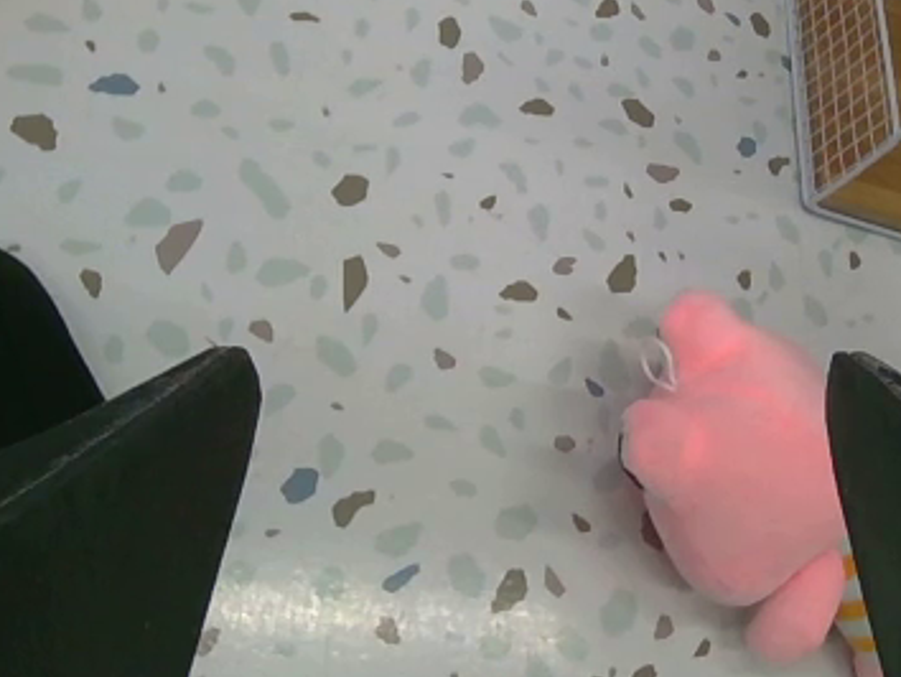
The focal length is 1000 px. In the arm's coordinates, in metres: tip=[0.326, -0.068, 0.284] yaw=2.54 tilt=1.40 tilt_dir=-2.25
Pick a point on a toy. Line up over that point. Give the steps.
Toy: at (721, 446)
Where the gripper would land: (259, 626)
Offset right in the image: about 0.154 m
Offset up in the image: about 0.064 m
Image right, in the arm's axes = (cos(yaw), sin(yaw)) = (cos(2.54), sin(2.54)) = (-0.824, 0.566)
Image up, in the arm's axes = (-sin(yaw), cos(yaw)) = (-0.566, -0.824)
Move = offset right * image right + offset up * image up = 0.154 * (-0.824, 0.566) + 0.064 * (-0.566, -0.824) = (-0.163, 0.034) m
New position = tip + move = (0.326, -0.068) + (-0.163, 0.034) = (0.163, -0.034) m
Distance to move = sqrt((-0.163)^2 + 0.034^2) = 0.167 m
Lined up already (within 0.02 m)? 0.167 >= 0.02, so no
